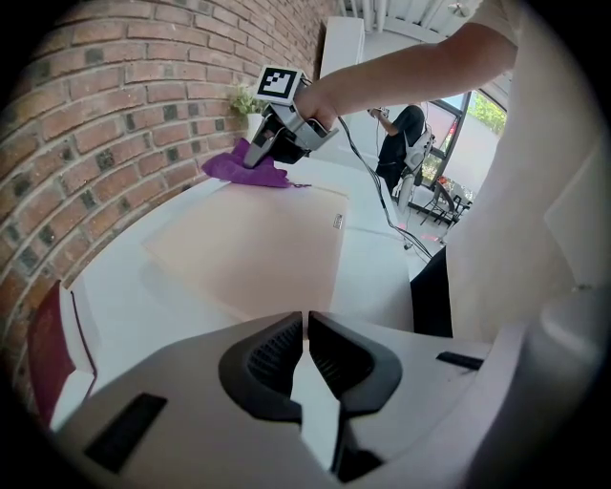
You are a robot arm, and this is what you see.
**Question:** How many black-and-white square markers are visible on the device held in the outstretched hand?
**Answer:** There is one black-and-white square marker visible on the device.

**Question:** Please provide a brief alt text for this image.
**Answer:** Hand-held gripper grasping purple cloth on a table

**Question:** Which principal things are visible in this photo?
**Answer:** The photo shows a brick wall, a white table, a pale flat board or folder, a purple cloth, a potted plant, two grippers and people.

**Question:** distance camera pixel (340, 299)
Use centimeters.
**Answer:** Approximately 19 cm.

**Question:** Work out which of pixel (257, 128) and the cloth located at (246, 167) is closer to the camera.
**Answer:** The cloth located at (246, 167) is closest.

